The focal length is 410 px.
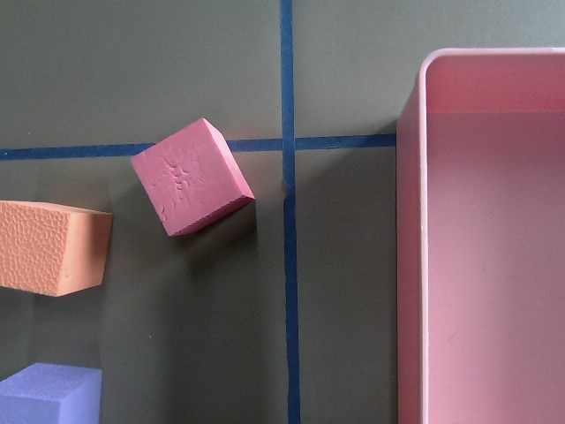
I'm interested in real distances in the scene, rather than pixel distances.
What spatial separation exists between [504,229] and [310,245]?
0.152m

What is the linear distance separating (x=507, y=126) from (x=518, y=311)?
14.5 cm

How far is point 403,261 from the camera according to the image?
0.978 ft

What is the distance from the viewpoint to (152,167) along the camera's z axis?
0.285m

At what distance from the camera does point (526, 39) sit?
1.059 feet

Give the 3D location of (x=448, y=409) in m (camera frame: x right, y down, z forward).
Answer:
(0.130, 0.156, 0.320)

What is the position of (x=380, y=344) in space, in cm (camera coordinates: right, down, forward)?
(7.7, 10.7, 32.8)

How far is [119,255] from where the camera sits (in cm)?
34.5

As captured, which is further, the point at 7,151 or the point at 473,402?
the point at 7,151

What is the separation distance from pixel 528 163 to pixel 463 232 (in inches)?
2.89

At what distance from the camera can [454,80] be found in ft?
0.868

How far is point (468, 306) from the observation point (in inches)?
12.61

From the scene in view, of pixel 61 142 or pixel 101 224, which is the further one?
pixel 61 142

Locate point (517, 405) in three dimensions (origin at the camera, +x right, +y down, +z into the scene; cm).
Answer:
(18.2, 15.1, 31.6)

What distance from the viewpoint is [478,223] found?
32.1cm

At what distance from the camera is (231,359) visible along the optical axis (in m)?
0.336

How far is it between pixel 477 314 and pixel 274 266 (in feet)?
0.536

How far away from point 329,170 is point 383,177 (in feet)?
0.144

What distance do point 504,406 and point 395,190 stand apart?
18.8 centimetres

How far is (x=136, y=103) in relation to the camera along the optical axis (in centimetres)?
34.6
